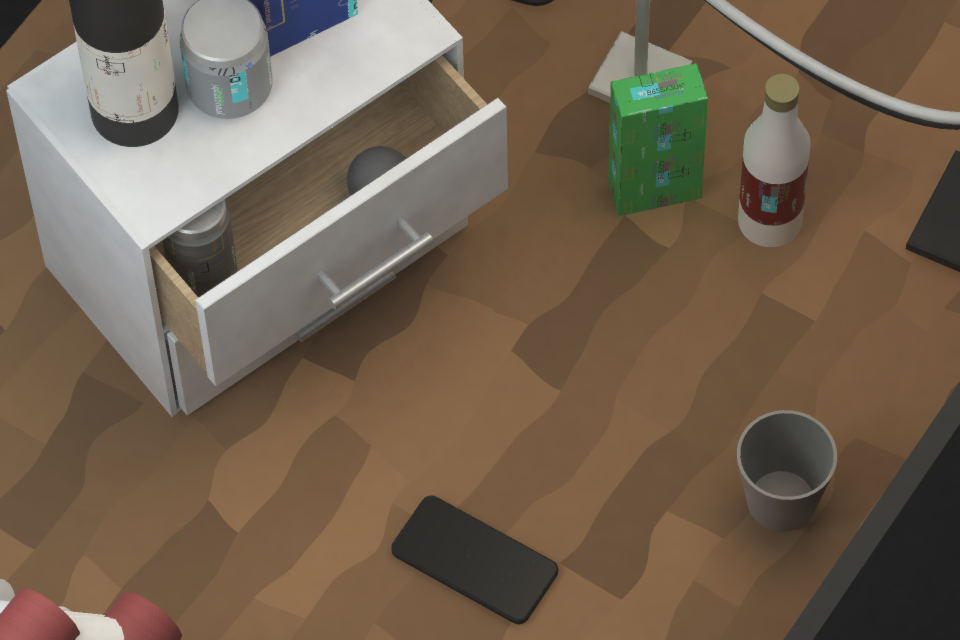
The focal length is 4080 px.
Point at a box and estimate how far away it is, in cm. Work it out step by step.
Pixel: (657, 139)
Edge pixels: (609, 138), (704, 140)
Size in pixels = √((704 − 609)² + (140 − 138)²) = 95 px
True size ≈ 8.7 cm
Distance = focal length × true size / size in pixels = 4080 × 8.7 / 95 = 373.6 cm
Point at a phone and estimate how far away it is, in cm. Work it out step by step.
Pixel: (475, 559)
Edge pixels: (407, 522), (542, 596)
Size in pixels = √((542 − 407)² + (596 − 522)²) = 154 px
True size ≈ 14.0 cm
Distance = focal length × true size / size in pixels = 4080 × 14.0 / 154 = 370.9 cm
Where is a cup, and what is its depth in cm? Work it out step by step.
Pixel: (785, 468)
Edge pixels: (755, 519), (807, 415)
Size in pixels = √((807 − 755)² + (519 − 415)²) = 116 px
True size ≈ 10.5 cm
Distance = focal length × true size / size in pixels = 4080 × 10.5 / 116 = 369.3 cm
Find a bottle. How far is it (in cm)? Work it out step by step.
Pixel: (774, 168)
Edge pixels: (743, 157), (808, 163)
Size in pixels = √((808 − 743)² + (163 − 157)²) = 65 px
True size ≈ 5.9 cm
Distance = focal length × true size / size in pixels = 4080 × 5.9 / 65 = 370.3 cm
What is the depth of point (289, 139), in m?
3.498
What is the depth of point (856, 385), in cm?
372.2
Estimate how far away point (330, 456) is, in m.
3.695
